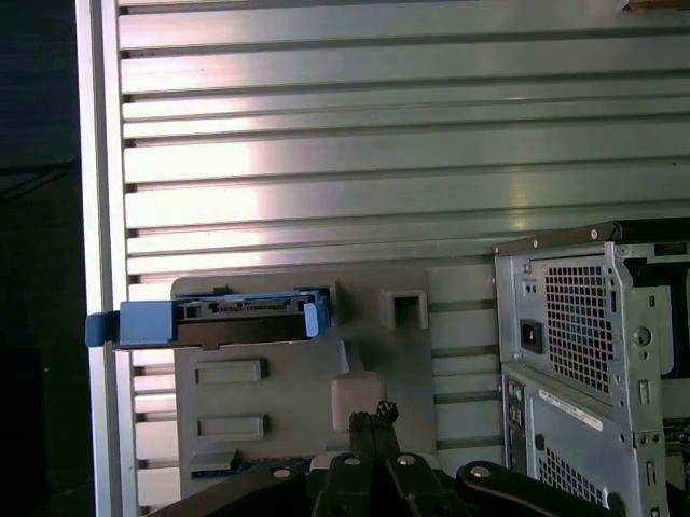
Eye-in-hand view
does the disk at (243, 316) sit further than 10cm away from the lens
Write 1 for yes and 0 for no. 1
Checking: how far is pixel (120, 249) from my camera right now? 36.7cm
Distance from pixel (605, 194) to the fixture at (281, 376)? 32.8cm
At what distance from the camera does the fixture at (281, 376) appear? 36.0cm
